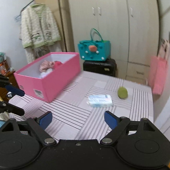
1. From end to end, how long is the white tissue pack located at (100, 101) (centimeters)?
8.4
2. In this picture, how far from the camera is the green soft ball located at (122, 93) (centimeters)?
33.2
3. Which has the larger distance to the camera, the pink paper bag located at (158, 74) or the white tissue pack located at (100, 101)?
pink paper bag
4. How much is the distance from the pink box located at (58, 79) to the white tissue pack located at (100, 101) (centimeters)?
18.3
